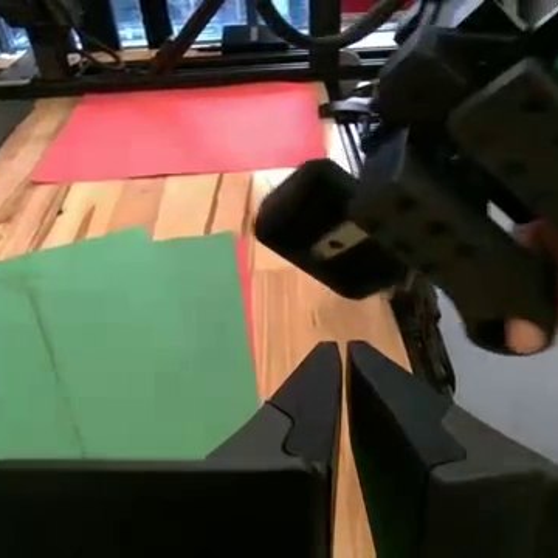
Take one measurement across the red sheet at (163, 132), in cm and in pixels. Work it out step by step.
True size: about 31.7 cm
Edge pixels: (55, 140), (319, 122)
Size in the image = sqrt((319 - 55)^2 + (140 - 122)^2) = 265 px
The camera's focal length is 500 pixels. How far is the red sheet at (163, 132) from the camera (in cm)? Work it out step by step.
Depth = focal length * true size / size in the image = 500 * 31.7 / 265 = 59.8 cm
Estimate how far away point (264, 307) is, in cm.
37.1
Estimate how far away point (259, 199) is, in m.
0.484
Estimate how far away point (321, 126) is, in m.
0.600
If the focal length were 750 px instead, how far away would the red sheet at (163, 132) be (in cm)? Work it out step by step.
Depth = focal length * true size / size in the image = 750 * 31.7 / 265 = 89.7 cm
